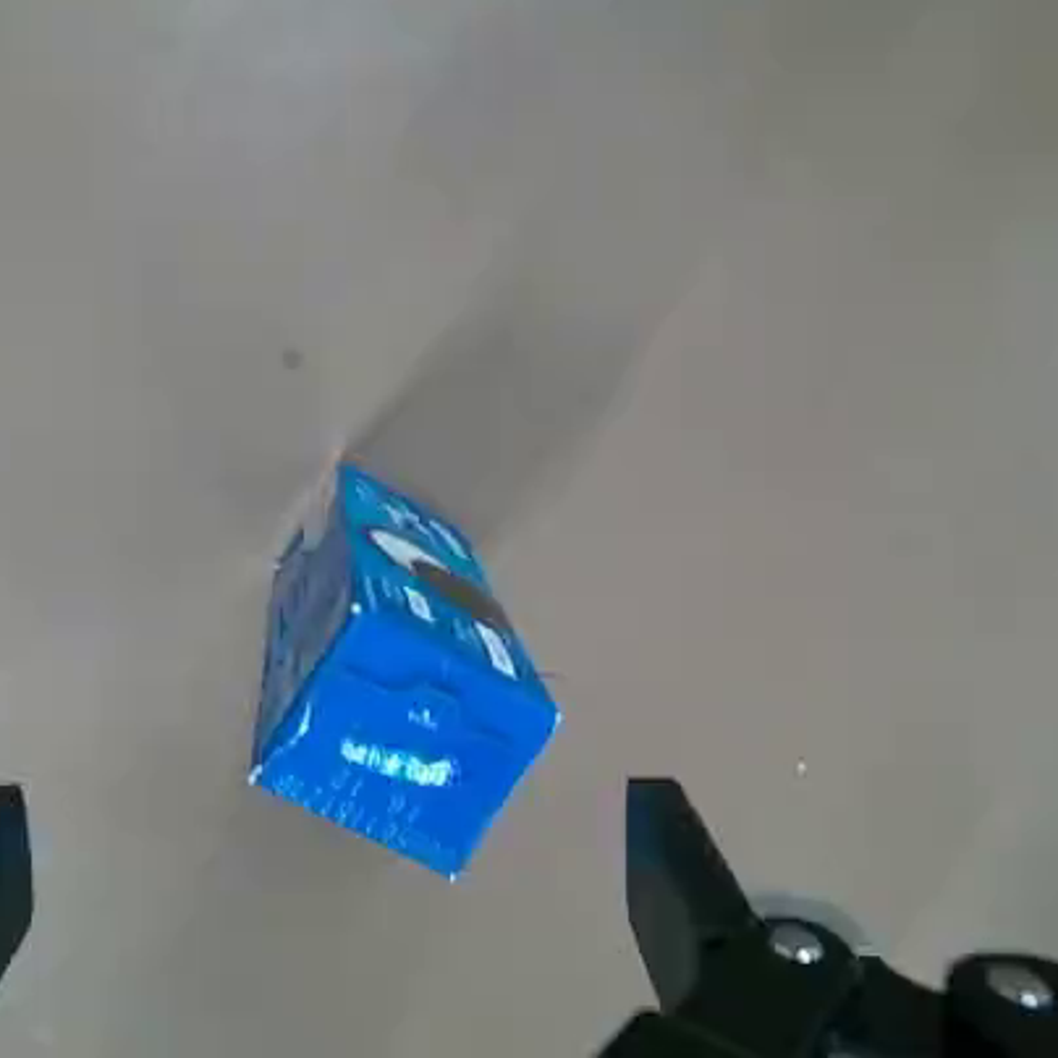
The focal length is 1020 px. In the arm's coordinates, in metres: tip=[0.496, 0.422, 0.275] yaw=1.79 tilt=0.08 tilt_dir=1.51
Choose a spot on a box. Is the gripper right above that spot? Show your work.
Box: at (407, 711)
Going straight down, the gripper lands at: (325, 555)
Offset right in the picture ~ 0.019 m
Offset up in the picture ~ -0.026 m
Picture right, in the arm's axes = (cos(yaw), sin(yaw)) = (cos(1.79), sin(1.79)) = (-0.217, 0.976)
Picture up, in the arm's axes = (-sin(yaw), cos(yaw)) = (-0.976, -0.217)
Move = offset right * picture right + offset up * picture up = 0.019 * (-0.217, 0.976) + (-0.026) * (-0.976, -0.217) = (0.021, 0.024) m
Target = tip + move = (0.496, 0.422) + (0.021, 0.024) = (0.517, 0.446) m
Distance to move = sqrt(0.021**2 + 0.024**2) = 0.032 m
Lined up (within 0.02 m)? 0.032 >= 0.02, so no
